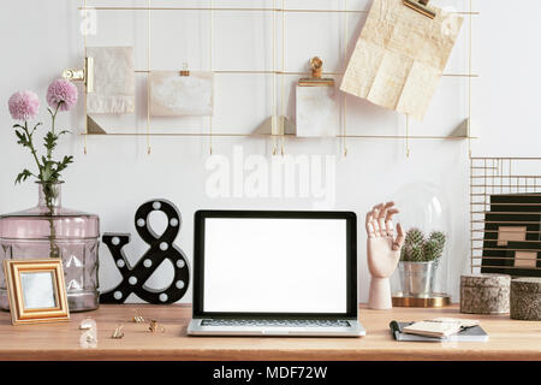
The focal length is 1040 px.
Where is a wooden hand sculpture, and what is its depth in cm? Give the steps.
Position in the image: (382, 253)
Endpoints: (380, 308), (385, 203)
Span in pixels = √((385 − 380)² + (308 − 203)²) = 105 px
Real span ≈ 22.2 cm
Depth = focal length × real span / span in pixels = 1040 × 22.2 / 105 = 219.9 cm
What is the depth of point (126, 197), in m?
2.33
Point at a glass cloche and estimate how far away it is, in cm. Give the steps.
Position in the image: (422, 247)
Endpoints: (422, 306), (423, 182)
Span in pixels = √((423 − 422)² + (306 − 182)²) = 124 px
Real span ≈ 27.0 cm
Depth = focal length × real span / span in pixels = 1040 × 27.0 / 124 = 226.5 cm
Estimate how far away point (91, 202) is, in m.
2.33
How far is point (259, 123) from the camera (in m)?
2.34
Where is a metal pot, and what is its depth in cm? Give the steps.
Position in the image: (417, 278)
Endpoints: (404, 295), (435, 260)
Span in pixels = √((435 − 404)² + (295 − 260)²) = 47 px
Real span ≈ 10.1 cm
Depth = focal length × real span / span in pixels = 1040 × 10.1 / 47 = 223.5 cm
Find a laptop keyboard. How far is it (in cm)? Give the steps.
Position in the image: (277, 323)
Endpoints: (201, 323), (349, 324)
Span in pixels = √((349 − 201)² + (324 − 323)²) = 148 px
Real span ≈ 28.2 cm
Depth = focal length × real span / span in pixels = 1040 × 28.2 / 148 = 198.2 cm
